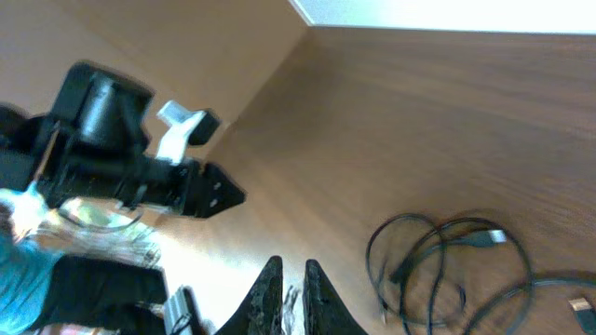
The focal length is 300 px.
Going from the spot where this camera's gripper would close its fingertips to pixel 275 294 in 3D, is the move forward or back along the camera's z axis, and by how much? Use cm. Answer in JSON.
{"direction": "back", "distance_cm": 2.4}

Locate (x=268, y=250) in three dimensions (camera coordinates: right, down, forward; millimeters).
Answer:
(-50, 159, 567)

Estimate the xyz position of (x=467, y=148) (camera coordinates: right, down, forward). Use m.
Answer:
(0.243, -0.025, 0.423)

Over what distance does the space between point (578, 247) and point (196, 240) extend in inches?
27.48

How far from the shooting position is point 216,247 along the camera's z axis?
678 mm

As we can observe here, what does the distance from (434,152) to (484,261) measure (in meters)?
0.17

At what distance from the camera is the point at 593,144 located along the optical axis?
334 mm

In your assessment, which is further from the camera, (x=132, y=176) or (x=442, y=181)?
(x=442, y=181)

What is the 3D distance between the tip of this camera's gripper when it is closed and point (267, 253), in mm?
491

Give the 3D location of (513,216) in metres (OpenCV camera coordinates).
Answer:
(0.252, 0.058, 0.347)

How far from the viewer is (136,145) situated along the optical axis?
0.935 ft

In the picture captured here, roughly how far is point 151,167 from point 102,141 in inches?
2.32

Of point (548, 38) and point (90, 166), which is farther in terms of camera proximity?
point (548, 38)

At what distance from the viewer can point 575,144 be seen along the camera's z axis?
1.129ft

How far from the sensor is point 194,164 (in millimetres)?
327

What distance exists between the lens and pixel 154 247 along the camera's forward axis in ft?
2.82

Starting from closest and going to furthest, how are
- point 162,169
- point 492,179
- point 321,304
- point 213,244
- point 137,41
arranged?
point 321,304 < point 162,169 < point 492,179 < point 213,244 < point 137,41

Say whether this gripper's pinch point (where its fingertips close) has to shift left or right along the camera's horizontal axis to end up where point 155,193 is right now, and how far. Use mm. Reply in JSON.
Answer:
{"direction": "left", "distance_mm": 146}

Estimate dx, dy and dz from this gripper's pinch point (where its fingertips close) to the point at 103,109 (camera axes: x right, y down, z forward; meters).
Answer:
(-0.162, -0.083, 0.159)

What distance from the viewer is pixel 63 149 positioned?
255 millimetres

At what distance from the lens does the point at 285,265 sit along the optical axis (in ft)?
1.72

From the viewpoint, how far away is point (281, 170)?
667 mm

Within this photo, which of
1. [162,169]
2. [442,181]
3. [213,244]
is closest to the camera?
[162,169]

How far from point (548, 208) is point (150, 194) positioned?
0.43 metres

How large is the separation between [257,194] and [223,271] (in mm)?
177

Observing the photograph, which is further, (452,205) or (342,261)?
(342,261)

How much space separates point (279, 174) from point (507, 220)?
42.6cm
